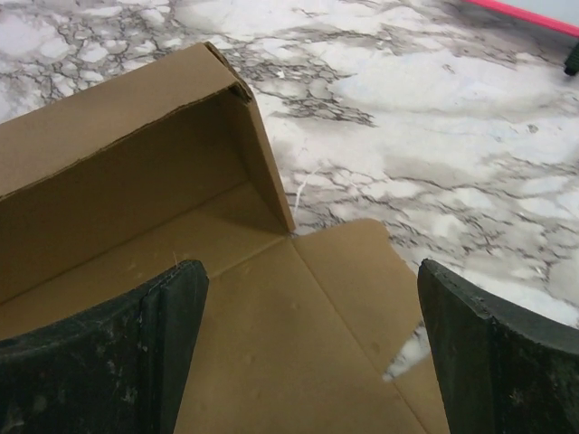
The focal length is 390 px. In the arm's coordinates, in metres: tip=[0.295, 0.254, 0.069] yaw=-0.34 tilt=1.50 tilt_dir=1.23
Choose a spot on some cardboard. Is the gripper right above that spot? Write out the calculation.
Cardboard: at (119, 184)
Where the gripper would land: (320, 323)
Error right in the image ≈ -0.096 m
Error up in the image ≈ 0.056 m
Image right, in the arm's axes = (cos(yaw), sin(yaw)) = (cos(-0.34), sin(-0.34)) = (0.943, -0.333)
Image up, in the arm's axes = (-sin(yaw), cos(yaw)) = (0.333, 0.943)
Move = error right · image right + error up · image up = -0.096 · (0.943, -0.333) + 0.056 · (0.333, 0.943) = (-0.072, 0.085) m
Goal = tip + move = (0.295, 0.254) + (-0.072, 0.085) = (0.223, 0.339) m
Distance to move = √((-0.072)² + 0.085²) = 0.111 m
Lined up (within 0.02 m)? 0.111 ≥ 0.02, so no
